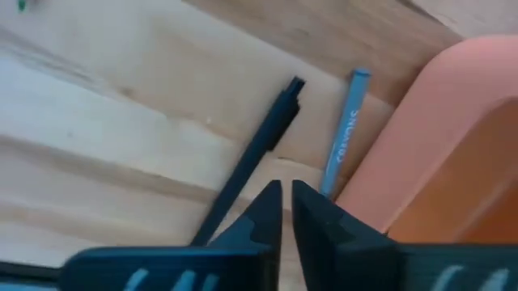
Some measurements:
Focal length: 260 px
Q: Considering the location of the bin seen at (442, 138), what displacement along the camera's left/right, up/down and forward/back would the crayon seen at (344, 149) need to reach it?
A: Right: 25 millimetres; up: 5 millimetres; back: 51 millimetres
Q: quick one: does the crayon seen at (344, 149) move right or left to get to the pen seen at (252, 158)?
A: Left
